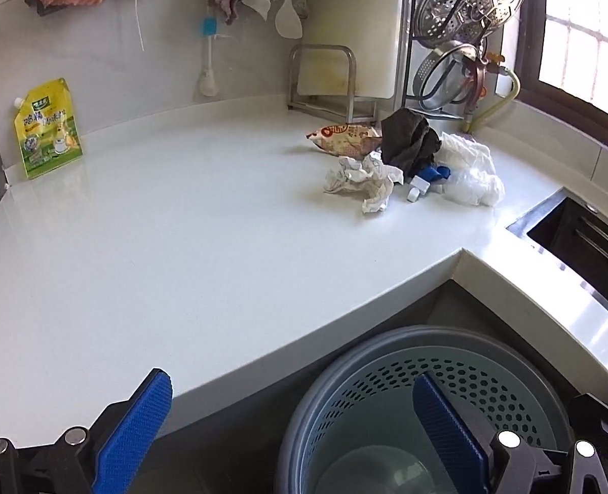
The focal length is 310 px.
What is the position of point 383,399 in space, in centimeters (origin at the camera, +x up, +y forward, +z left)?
(-16.6, 30.8, -9.1)

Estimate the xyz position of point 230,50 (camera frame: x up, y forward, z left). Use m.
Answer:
(0.441, 0.575, 0.154)

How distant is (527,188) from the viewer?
1.453ft

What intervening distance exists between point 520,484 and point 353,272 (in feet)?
0.604

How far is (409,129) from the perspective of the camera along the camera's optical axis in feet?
1.062

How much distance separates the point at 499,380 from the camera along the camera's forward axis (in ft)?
0.815

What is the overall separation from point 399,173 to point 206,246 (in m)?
0.197

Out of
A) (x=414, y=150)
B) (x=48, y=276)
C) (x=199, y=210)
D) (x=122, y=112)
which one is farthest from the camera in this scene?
(x=122, y=112)

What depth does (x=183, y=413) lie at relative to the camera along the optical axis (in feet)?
0.476

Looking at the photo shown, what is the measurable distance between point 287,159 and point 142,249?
24.0 centimetres

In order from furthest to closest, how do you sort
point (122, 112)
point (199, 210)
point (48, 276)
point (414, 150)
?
point (122, 112)
point (414, 150)
point (199, 210)
point (48, 276)

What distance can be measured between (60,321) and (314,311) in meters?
0.181

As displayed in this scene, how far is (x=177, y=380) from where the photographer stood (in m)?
0.143

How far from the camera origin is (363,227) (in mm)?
276

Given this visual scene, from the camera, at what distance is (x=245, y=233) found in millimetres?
257

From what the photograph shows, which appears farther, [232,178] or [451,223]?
[232,178]

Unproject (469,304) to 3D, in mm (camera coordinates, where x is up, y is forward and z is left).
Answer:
(-55, 283, -171)

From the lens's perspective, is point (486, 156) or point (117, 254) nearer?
point (117, 254)

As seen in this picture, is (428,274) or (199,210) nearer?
(428,274)

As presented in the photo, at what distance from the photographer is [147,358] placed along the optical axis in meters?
0.152

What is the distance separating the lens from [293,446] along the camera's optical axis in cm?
17.7

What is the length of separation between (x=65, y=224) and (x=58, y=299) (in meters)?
0.136

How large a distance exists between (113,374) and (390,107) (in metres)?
0.647
